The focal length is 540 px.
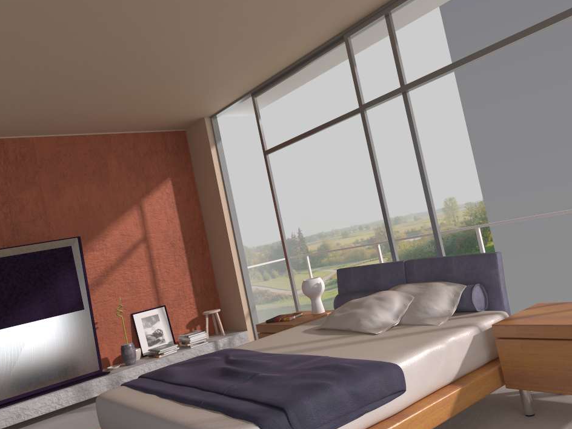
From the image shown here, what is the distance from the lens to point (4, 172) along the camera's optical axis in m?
6.18

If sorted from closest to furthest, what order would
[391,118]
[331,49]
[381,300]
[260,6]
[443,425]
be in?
[443,425], [381,300], [260,6], [331,49], [391,118]

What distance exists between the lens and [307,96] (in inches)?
953

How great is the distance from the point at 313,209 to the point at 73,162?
17.8 meters

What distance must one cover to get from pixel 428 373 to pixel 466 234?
21848 mm

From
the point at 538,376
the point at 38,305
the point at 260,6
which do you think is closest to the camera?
the point at 538,376

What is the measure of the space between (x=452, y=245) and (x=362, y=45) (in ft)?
63.7

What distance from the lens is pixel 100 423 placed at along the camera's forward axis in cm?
358

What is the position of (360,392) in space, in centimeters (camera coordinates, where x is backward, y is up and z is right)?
(-261, -87, 36)

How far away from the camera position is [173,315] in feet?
23.3

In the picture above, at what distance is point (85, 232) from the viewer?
6604 mm

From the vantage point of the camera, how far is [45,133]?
644 centimetres

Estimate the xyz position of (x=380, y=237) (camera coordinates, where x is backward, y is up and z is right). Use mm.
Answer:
(-23801, -1034, 4182)

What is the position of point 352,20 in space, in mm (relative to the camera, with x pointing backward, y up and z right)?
(-4900, 1772, 613)

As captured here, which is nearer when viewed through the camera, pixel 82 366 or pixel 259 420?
pixel 259 420

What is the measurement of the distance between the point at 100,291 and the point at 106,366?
0.89 metres

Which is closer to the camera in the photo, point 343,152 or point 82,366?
point 82,366

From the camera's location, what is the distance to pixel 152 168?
7.25 metres

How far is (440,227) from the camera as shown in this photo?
933 inches

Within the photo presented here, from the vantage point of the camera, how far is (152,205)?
7169mm

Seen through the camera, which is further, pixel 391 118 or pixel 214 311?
pixel 391 118

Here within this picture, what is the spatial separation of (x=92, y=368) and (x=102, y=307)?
0.86 m

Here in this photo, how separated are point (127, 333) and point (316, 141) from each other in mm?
18356
